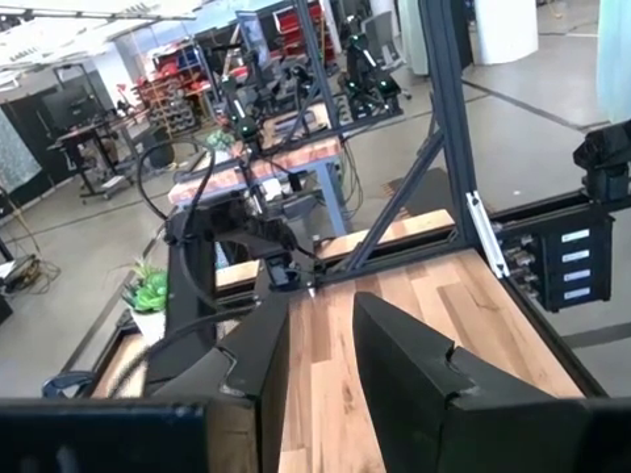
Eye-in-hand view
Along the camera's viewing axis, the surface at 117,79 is 532.8 centimetres out.
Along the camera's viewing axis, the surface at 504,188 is 288.9 centimetres out.
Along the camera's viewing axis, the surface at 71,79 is 520.0 centimetres out.
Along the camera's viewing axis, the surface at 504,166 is 319.7 centimetres out.
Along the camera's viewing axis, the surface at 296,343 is 71.0 centimetres out.
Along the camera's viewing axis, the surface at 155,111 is 547.9 centimetres out.
